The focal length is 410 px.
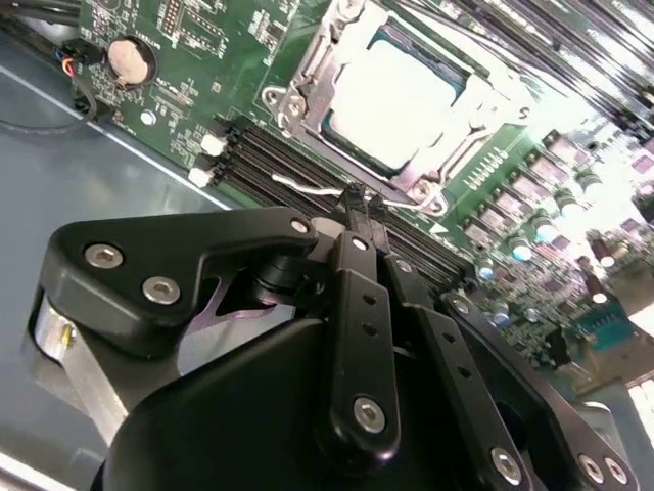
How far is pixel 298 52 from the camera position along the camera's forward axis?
173 mm

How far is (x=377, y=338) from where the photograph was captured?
0.081 metres

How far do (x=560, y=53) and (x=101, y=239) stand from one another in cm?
16.5

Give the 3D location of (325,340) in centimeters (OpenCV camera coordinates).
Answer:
(0.0, 1.9, 8.1)

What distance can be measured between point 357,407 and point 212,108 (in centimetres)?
17.4

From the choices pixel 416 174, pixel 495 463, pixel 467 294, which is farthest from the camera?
pixel 467 294

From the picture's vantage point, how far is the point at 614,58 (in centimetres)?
14.6

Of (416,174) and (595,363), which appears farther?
(595,363)

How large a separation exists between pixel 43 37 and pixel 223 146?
0.125 metres

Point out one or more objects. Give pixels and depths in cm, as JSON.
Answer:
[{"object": "cpu cover", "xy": [312, 77], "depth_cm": 17.2}, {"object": "green board", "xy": [205, 61], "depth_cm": 18.5}]

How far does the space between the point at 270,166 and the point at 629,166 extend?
160 millimetres

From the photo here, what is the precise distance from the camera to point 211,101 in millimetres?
196

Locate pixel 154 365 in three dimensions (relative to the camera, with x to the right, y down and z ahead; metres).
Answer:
(-0.030, 0.021, 0.070)

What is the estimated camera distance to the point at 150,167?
0.697 ft

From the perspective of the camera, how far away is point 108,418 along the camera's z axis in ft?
0.212

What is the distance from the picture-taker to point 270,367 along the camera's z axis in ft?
0.234

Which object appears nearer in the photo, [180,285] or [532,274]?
[180,285]

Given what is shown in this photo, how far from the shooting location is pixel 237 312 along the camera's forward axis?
0.103 meters
